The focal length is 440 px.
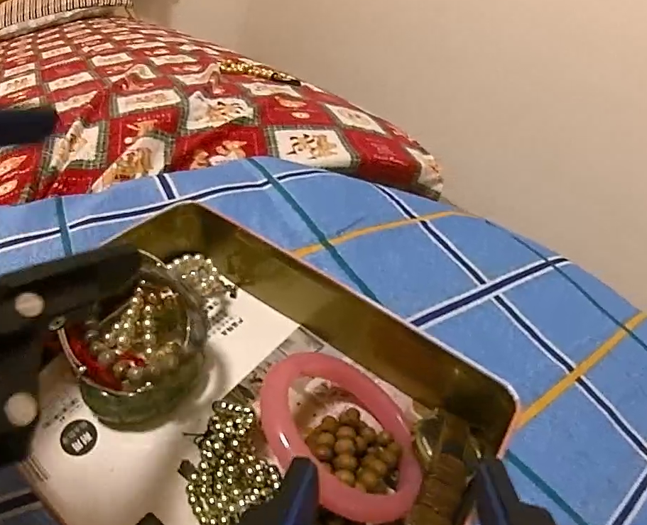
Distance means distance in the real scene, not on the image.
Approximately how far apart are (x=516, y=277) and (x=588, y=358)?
0.255 ft

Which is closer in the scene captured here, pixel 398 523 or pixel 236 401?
pixel 398 523

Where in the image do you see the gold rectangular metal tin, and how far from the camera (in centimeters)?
(378,320), 18.8 centimeters

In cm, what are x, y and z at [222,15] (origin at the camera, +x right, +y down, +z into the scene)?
(-59.1, -137.8, 207.9)

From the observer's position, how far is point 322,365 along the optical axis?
0.590ft

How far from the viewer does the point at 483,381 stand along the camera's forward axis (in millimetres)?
167

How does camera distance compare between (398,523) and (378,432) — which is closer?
(398,523)

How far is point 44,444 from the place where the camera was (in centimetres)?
15.3

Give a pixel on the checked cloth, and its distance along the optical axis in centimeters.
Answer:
(584, 330), 25.3 centimeters

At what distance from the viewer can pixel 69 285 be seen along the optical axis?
105 millimetres

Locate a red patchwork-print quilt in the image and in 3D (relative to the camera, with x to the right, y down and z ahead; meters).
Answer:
(136,96), at (-0.233, -0.213, 0.477)

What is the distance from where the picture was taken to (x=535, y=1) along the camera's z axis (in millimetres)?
1008

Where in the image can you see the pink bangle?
(339, 437)

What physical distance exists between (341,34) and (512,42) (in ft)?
2.41

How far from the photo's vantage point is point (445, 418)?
177 mm

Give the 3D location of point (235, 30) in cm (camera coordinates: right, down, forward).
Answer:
(-52.6, -131.7, 215.7)

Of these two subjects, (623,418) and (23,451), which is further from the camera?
(623,418)

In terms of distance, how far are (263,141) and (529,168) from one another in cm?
104.0

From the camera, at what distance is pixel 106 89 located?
0.47 m

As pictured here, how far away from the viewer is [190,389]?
0.606 feet

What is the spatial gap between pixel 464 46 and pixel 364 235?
4.065ft

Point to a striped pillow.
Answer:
(51, 8)
